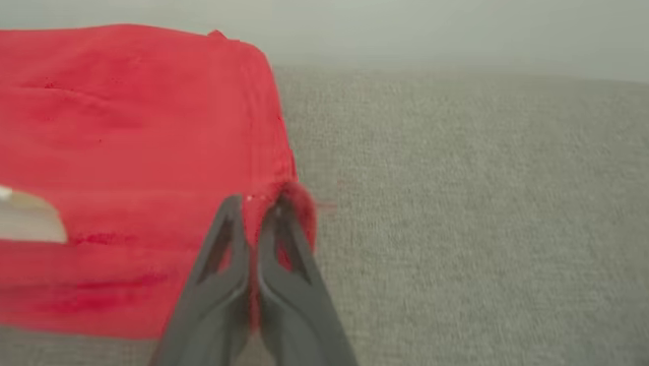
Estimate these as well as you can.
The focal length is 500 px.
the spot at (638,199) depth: 25 cm
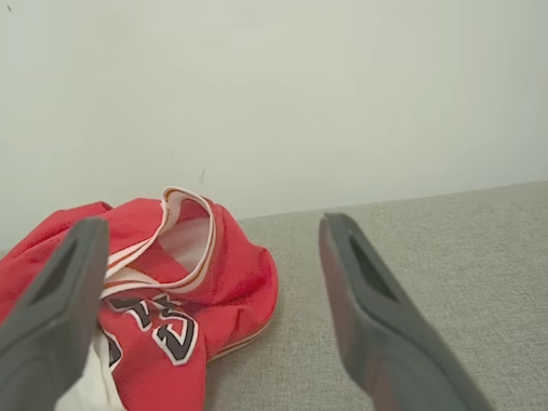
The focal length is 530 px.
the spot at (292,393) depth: 28 cm
